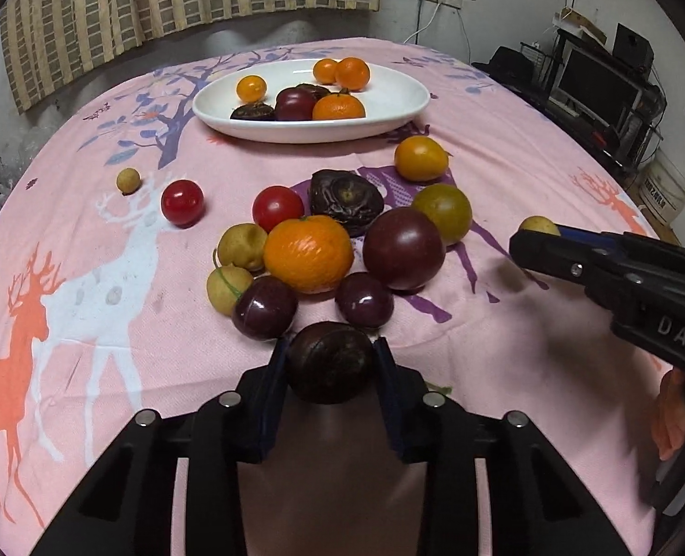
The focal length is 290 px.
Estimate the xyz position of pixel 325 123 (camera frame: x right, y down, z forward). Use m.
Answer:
(-0.011, -0.110, 0.182)

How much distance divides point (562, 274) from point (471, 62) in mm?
1397

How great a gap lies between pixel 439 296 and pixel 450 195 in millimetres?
56

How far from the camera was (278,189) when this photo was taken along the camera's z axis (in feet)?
0.498

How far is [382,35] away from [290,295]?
3.919 ft

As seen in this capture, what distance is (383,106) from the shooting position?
28.0 cm

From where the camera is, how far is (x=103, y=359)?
0.368 feet

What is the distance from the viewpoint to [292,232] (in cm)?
12.8

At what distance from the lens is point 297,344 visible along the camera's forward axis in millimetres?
105

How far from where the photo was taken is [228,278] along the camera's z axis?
125 millimetres

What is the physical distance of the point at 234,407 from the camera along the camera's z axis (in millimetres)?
73

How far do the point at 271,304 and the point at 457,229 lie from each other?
0.104 metres

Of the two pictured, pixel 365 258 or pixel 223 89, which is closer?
pixel 365 258

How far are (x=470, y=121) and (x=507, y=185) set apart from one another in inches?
5.23

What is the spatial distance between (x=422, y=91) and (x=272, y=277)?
0.892ft

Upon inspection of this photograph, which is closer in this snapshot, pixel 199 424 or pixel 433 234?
pixel 199 424

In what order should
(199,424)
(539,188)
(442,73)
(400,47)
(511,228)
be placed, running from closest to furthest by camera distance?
(199,424), (511,228), (539,188), (442,73), (400,47)

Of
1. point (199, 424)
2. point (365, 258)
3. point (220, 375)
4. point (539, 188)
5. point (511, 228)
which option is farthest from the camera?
point (539, 188)

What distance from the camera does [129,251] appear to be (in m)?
0.154

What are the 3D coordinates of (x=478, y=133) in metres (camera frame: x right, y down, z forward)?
(0.155, -0.161, 0.265)

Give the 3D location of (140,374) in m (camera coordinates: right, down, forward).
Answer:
(-0.102, 0.050, 0.112)

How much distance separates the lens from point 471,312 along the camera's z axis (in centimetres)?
14.2

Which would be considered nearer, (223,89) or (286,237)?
(286,237)
